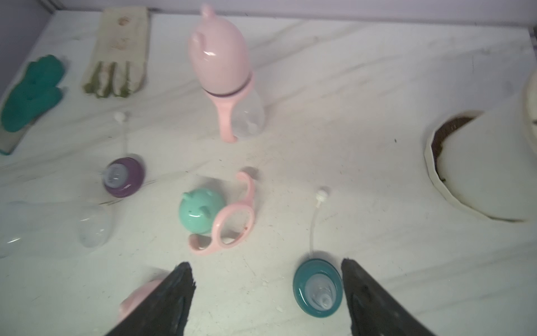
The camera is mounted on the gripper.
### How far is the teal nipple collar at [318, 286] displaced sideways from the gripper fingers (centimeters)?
right: 6.8cm

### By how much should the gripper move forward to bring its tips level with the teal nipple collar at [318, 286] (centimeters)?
9.3cm

